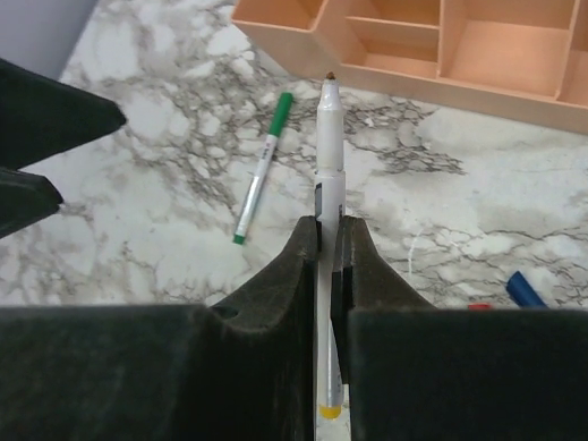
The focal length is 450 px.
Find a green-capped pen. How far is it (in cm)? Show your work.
Position in the image: (287, 100)
Endpoints: (236, 243), (288, 93)
Apparent span = sqrt((288 - 236)^2 + (243 - 93)^2) = 159 px
Physical span: about 14.0 cm
Distance = focal length * physical span / apparent span = 450 * 14.0 / 159 = 39.6 cm
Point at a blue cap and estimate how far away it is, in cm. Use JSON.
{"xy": [518, 287], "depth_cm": 28.0}
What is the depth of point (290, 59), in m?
0.38
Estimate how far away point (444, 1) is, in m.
0.29
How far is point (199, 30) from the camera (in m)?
0.49
